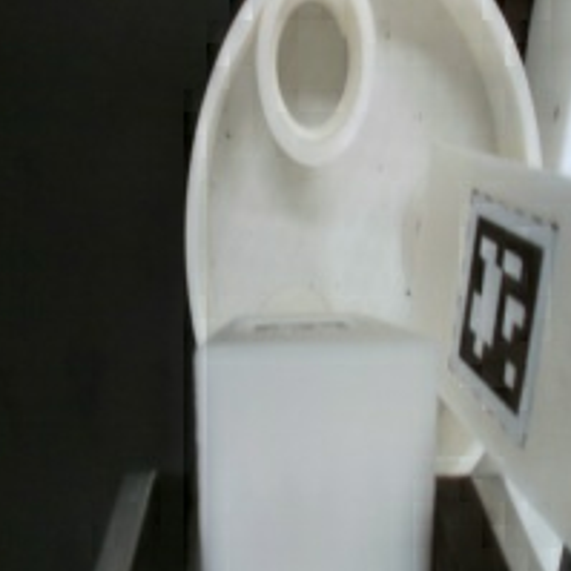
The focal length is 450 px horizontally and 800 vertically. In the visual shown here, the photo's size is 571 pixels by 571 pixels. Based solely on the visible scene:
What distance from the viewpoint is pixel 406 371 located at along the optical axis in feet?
0.248

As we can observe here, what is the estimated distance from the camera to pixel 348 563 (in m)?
0.075

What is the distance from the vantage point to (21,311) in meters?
0.162

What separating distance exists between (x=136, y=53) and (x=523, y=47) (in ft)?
0.427

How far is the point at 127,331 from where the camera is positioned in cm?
16.4

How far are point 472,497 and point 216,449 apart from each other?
4.5 centimetres

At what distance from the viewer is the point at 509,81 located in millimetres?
140

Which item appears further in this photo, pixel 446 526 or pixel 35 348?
pixel 35 348

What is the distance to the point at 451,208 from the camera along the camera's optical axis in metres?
0.125

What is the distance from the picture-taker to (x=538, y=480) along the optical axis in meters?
0.088

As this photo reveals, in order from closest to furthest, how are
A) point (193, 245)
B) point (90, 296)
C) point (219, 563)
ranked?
point (219, 563) < point (193, 245) < point (90, 296)

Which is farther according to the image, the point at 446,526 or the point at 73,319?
the point at 73,319

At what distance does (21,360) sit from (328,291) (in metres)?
0.112

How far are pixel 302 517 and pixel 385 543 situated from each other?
14 millimetres

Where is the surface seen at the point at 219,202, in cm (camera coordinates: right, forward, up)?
(-2.3, 15.8, 1.6)

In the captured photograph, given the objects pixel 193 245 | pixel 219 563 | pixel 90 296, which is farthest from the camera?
pixel 90 296

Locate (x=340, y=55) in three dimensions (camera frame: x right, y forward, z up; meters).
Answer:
(0.018, 0.151, 0.043)

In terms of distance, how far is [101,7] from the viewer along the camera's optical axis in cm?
15.0

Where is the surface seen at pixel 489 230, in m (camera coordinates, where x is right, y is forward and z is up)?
(0.048, 0.108, 0.007)

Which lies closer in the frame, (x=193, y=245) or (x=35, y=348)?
(x=193, y=245)

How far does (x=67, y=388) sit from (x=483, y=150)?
155 mm

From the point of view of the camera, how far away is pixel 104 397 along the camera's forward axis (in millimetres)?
167
